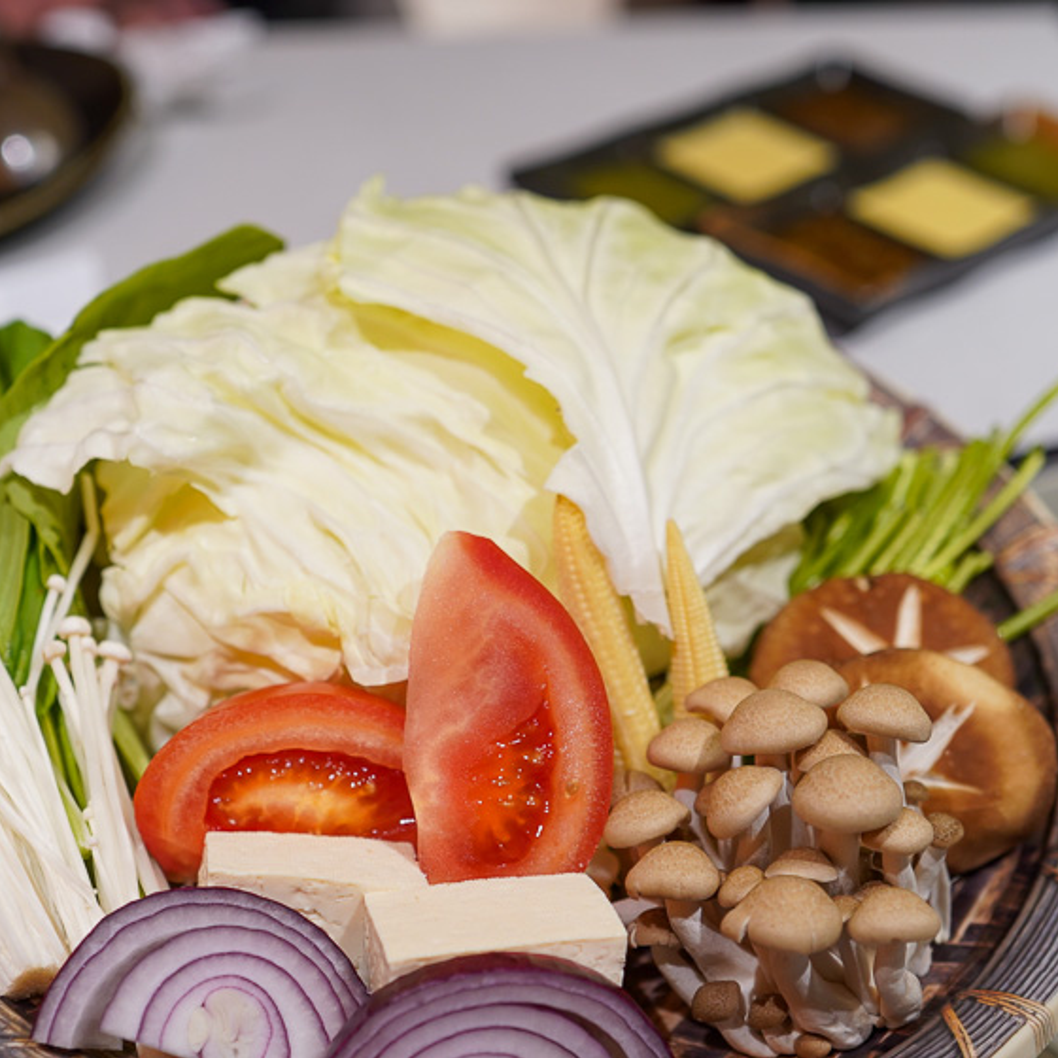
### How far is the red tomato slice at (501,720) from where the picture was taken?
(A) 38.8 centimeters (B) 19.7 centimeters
(A) 38.8 centimeters

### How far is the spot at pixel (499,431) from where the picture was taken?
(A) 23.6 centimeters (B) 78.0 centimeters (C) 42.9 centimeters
(C) 42.9 centimeters

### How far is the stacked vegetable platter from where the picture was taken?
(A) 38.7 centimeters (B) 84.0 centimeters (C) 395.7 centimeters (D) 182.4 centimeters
(A) 38.7 centimeters

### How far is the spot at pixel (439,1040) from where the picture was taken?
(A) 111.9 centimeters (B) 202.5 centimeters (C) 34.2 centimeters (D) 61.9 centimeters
(C) 34.2 centimeters

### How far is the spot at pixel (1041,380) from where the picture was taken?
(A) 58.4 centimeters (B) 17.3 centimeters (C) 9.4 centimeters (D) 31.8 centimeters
(A) 58.4 centimeters

